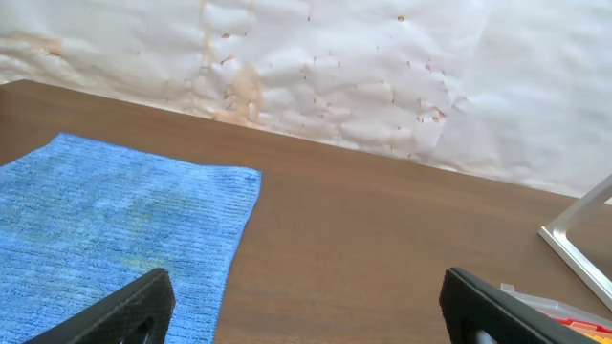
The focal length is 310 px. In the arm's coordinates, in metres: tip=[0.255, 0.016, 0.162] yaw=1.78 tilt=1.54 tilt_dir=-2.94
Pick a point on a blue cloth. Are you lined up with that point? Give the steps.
Blue cloth: at (116, 211)
Spot straight below the gripper: below the image
Gap right in the image ≈ -0.184 m
Gap up in the image ≈ 0.198 m
Image right, in the arm's axes = (cos(yaw), sin(yaw)) = (cos(1.78), sin(1.78)) = (-0.208, 0.978)
Image up, in the arm's axes = (-sin(yaw), cos(yaw)) = (-0.978, -0.208)
Move = gap right × image right + gap up × image up = -0.184 × (-0.208, 0.978) + 0.198 × (-0.978, -0.208) = (-0.155, -0.221) m
Goal = tip + move = (0.255, 0.016) + (-0.155, -0.221) = (0.100, -0.205) m
Length of the move = √((-0.155)² + (-0.221)²) = 0.270 m
Lined up (within 0.02 m)? 0.270 ≥ 0.02, so no
